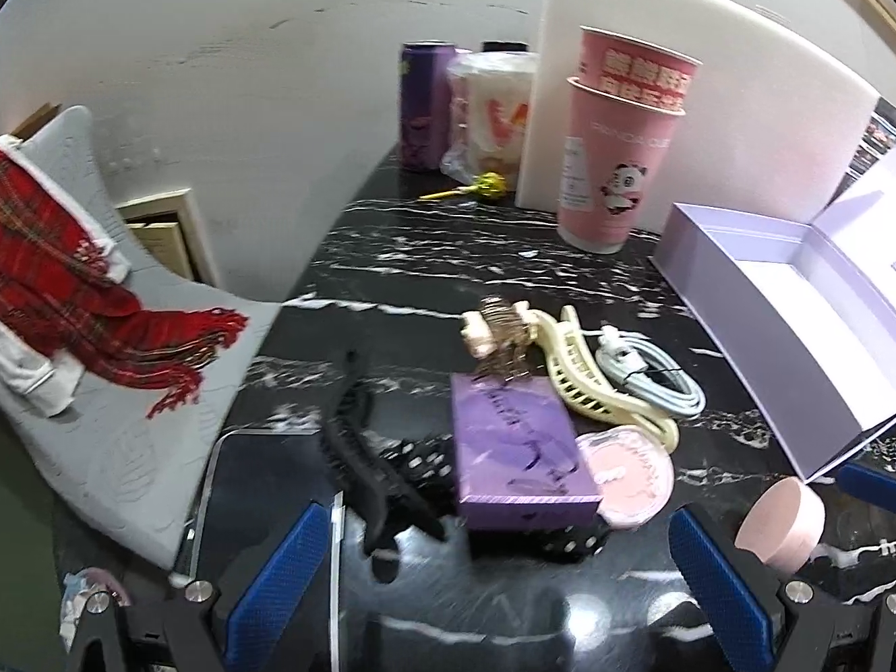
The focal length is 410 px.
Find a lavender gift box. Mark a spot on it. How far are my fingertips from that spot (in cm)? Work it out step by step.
Where the fingertips would meet: at (494, 491), depth ≈ 13.1 cm
Lavender gift box: at (524, 476), depth ≈ 14.4 cm
Forward = object depth − fingertip depth = 14.4 − 13.1 = 1.3 cm
Right of the fingertips ≈ 1.1 cm
Down from the fingertips ≈ -0.2 cm
Distance = √(forward² + right² + down²) = √(1.3² + 1.1² + (-0.2)²) = 1.7 cm
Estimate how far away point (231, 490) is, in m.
0.160
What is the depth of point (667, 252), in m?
0.304
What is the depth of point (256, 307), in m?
0.642
